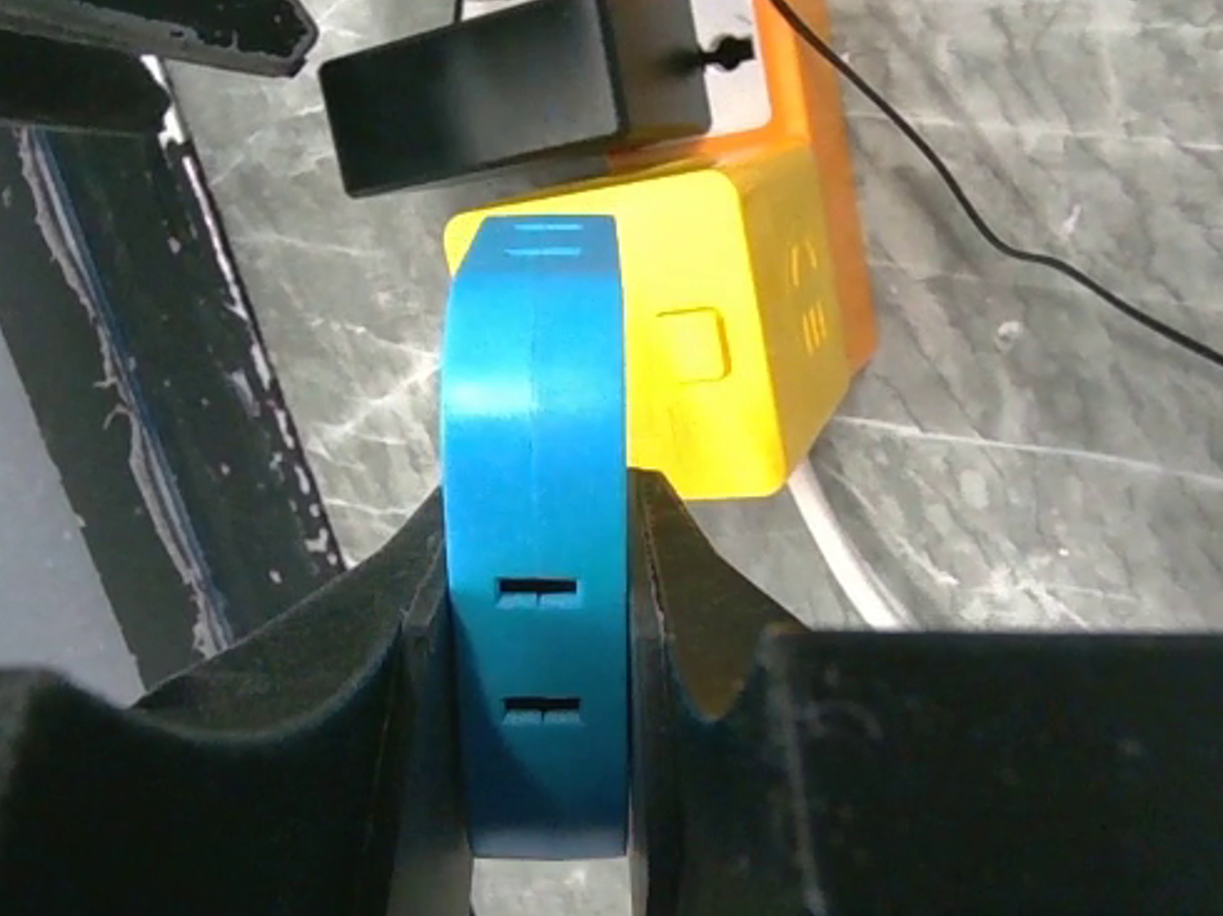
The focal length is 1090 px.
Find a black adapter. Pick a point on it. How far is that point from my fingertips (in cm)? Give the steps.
Where the fingertips would meet: pixel (564, 493), depth: about 14.9 cm
Black adapter: pixel (560, 76), depth: about 20.7 cm
Forward = object depth - fingertip depth = 20.7 - 14.9 = 5.8 cm
Right of the fingertips: about -0.3 cm
Down from the fingertips: about -7.2 cm
Distance = sqrt(forward^2 + right^2 + down^2) = sqrt(5.8^2 + (-0.3)^2 + (-7.2)^2) = 9.3 cm
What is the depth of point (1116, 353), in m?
0.247
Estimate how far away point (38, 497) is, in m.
0.417
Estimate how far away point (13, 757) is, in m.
0.036
